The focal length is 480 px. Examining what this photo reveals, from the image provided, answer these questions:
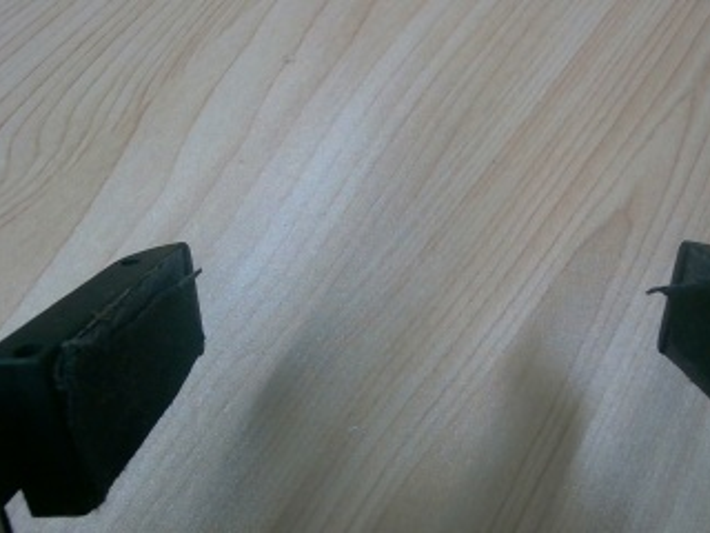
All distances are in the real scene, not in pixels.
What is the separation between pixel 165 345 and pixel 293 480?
47mm

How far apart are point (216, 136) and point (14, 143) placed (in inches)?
2.31

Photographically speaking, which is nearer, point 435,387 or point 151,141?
point 435,387

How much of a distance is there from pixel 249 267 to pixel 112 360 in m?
0.06

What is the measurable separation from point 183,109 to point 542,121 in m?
0.11

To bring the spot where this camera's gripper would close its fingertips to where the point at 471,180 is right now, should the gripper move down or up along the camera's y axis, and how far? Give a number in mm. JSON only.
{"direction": "up", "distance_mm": 31}

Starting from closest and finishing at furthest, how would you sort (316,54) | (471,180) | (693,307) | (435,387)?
1. (693,307)
2. (435,387)
3. (471,180)
4. (316,54)

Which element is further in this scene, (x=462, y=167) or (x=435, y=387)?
(x=462, y=167)

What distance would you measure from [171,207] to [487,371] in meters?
0.10

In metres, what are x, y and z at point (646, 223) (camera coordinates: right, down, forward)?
(0.082, -0.012, 0.128)

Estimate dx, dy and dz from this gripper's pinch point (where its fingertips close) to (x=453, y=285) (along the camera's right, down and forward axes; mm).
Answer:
(6, -2, 13)

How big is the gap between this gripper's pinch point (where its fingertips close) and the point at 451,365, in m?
0.02

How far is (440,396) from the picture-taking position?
113 mm

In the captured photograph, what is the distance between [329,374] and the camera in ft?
0.38

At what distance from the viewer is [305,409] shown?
11.4 cm

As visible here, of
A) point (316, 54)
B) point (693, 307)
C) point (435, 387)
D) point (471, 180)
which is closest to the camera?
point (693, 307)

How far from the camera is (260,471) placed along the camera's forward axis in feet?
0.36

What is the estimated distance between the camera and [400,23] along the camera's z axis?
161 millimetres

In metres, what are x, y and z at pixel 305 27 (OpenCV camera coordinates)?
(-0.016, -0.080, 0.161)

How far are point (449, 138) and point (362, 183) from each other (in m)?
0.03

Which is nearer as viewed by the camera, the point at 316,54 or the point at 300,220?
the point at 300,220

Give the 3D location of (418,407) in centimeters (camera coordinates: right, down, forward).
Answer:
(1.5, 3.3, 11.3)

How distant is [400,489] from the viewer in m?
0.11

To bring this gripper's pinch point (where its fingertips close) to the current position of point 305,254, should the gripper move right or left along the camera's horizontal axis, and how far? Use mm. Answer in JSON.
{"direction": "left", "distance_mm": 33}

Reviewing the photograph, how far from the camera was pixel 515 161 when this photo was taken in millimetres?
137

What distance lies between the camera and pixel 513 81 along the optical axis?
149 millimetres

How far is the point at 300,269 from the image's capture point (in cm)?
12.8
